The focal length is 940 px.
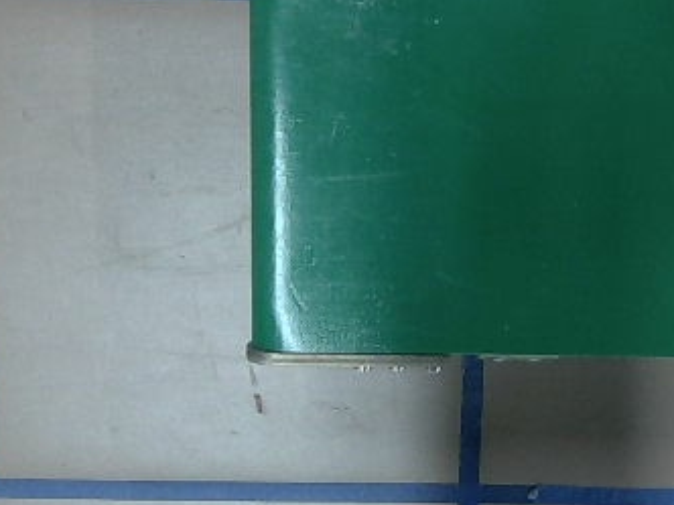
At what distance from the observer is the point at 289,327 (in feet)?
1.240

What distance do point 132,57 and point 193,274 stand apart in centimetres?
10.4

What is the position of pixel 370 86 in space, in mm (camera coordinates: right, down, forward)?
(13, -64, 362)

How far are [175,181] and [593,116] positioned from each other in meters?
0.197

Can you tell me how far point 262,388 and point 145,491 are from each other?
0.078m

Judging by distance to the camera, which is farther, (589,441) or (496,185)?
(589,441)

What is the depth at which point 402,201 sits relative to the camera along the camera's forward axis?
368mm

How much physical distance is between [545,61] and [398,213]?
0.082 m

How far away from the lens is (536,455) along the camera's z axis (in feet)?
1.493

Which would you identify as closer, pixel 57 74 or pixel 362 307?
pixel 362 307

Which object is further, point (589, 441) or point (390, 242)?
point (589, 441)

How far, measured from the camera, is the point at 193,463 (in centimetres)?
46.9

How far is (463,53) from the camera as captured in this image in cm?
35.7

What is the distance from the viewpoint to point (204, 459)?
0.469 m

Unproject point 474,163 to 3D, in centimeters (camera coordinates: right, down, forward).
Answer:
(5.3, -3.5, 36.4)

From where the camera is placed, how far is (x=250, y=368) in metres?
0.459

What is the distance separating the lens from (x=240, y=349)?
0.458 metres

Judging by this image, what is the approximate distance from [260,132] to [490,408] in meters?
0.181

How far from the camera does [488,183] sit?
1.196 feet

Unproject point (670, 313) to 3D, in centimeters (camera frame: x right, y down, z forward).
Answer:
(13.3, 2.5, 36.6)

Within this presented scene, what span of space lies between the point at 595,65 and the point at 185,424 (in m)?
0.257
